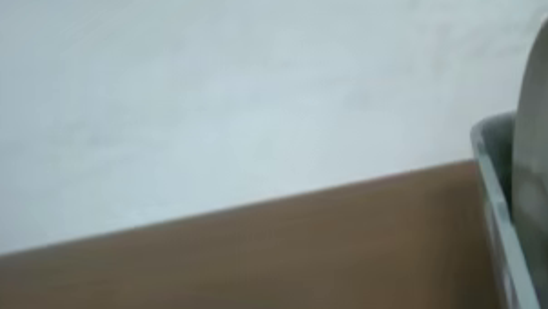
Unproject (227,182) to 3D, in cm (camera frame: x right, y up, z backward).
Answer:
(-4.9, -3.2, -70.2)

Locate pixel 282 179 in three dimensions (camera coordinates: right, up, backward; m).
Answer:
(0.012, -0.028, -0.686)

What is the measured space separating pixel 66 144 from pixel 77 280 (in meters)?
0.155

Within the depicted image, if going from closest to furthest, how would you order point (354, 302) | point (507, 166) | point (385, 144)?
1. point (507, 166)
2. point (354, 302)
3. point (385, 144)

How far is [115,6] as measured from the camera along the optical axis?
643 millimetres

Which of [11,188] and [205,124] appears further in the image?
[11,188]

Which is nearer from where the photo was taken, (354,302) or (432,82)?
(354,302)

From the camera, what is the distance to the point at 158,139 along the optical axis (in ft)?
2.290

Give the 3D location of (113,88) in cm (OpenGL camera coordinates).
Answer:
(-16.9, 7.2, -68.3)

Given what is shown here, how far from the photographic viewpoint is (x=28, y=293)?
696 millimetres

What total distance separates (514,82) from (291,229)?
278 mm

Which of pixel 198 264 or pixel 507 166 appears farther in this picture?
pixel 198 264

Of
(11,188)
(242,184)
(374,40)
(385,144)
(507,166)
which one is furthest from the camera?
(11,188)

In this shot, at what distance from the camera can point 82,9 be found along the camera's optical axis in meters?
0.653

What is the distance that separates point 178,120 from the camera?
0.683m

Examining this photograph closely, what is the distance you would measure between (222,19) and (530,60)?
0.334 m

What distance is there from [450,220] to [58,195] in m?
0.471

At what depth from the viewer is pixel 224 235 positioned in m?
0.663

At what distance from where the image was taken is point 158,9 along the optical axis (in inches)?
24.98

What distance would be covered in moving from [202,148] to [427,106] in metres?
0.257

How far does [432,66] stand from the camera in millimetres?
593

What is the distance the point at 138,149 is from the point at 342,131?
0.234 m

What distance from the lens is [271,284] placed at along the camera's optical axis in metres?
0.542
